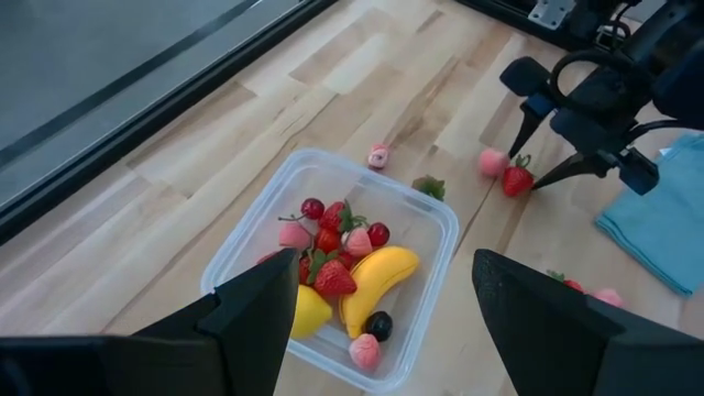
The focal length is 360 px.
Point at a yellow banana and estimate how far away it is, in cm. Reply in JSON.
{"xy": [378, 279], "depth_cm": 35.8}
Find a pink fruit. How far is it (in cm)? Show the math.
Location: (492, 163)
Opposite edges: (479, 156), (504, 169)
Apparent span = √((504 − 479)² + (169 − 156)²) = 28 px
True span ≈ 3.7 cm
Depth = focal length × true span / apparent span = 360 × 3.7 / 28 = 47.6 cm
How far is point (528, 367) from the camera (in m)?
0.079
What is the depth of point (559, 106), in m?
0.393
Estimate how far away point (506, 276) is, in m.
0.087
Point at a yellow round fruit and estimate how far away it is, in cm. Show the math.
Location: (310, 311)
Opposite edges: (309, 336), (316, 292)
Apparent span = √((316 − 309)² + (336 − 292)²) = 45 px
True span ≈ 3.8 cm
Depth = focal length × true span / apparent span = 360 × 3.8 / 45 = 30.4 cm
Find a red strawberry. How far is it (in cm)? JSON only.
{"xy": [517, 179], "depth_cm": 45.8}
